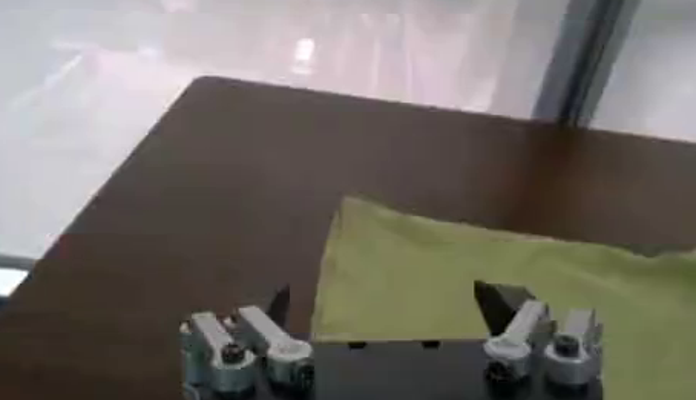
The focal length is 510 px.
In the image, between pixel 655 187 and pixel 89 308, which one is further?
pixel 655 187

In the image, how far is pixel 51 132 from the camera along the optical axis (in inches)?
37.79

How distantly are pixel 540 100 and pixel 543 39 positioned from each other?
10.6 cm

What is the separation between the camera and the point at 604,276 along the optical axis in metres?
0.410

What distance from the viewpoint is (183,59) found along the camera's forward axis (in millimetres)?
841

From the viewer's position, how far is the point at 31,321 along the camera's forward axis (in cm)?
34.6

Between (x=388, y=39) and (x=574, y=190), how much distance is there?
16.05 inches

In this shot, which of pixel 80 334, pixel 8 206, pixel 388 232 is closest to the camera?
pixel 80 334

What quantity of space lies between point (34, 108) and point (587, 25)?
0.966 meters

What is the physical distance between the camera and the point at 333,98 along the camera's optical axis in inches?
25.25

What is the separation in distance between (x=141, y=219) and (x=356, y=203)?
0.612 ft

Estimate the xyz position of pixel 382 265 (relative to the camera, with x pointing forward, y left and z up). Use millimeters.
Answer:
(406, -28, -52)

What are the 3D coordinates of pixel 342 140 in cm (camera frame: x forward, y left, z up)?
(56.2, 0.5, 6.7)

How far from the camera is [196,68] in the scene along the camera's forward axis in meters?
0.852

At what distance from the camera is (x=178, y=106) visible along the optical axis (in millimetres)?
602

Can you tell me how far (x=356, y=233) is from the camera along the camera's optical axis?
1.428 feet

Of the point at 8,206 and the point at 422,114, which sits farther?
the point at 8,206
